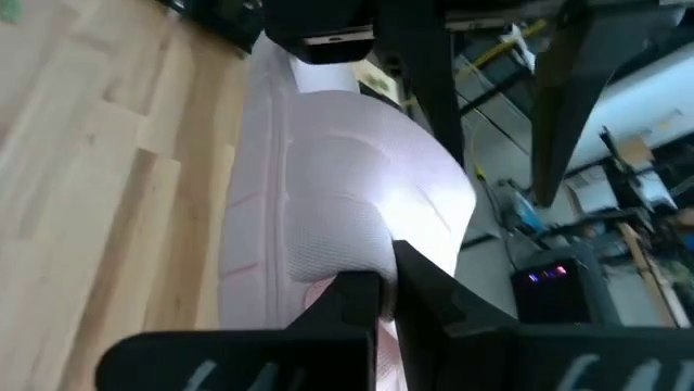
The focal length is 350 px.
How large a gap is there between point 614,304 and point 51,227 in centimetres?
328.5

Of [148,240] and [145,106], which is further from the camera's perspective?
[145,106]

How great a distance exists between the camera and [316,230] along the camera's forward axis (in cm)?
9.6

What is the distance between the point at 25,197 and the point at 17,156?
1.41 inches

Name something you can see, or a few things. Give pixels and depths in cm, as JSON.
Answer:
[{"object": "pink strap", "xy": [358, 196], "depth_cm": 10.5}]

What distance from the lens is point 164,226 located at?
346mm

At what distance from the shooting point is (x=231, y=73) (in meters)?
0.487

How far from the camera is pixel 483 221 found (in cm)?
286.4

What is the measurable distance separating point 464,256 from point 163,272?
2.358 meters

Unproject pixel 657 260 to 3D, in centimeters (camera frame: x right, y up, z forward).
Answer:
(241.9, -50.8, 278.6)

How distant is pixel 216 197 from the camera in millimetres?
397

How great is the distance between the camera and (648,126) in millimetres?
4369

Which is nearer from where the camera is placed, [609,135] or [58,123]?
[58,123]

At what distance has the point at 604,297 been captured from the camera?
8.362 feet

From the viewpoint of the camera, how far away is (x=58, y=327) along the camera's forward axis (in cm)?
26.3

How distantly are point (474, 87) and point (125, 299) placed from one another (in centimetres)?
356.6

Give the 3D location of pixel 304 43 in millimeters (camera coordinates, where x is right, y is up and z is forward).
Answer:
(-20, 62, 143)

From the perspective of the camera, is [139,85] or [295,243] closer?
[295,243]
